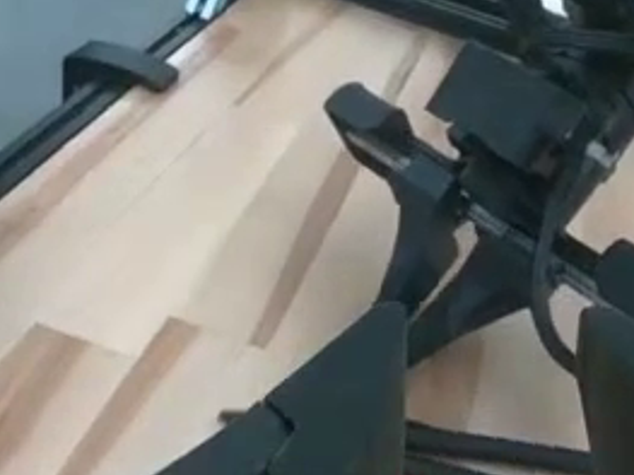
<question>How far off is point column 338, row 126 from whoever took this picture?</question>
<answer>About 36.8 cm</answer>
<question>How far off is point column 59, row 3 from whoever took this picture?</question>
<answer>About 237.7 cm</answer>
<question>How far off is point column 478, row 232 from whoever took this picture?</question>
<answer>About 32.7 cm</answer>
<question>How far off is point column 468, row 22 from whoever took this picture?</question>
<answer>About 61.9 cm</answer>
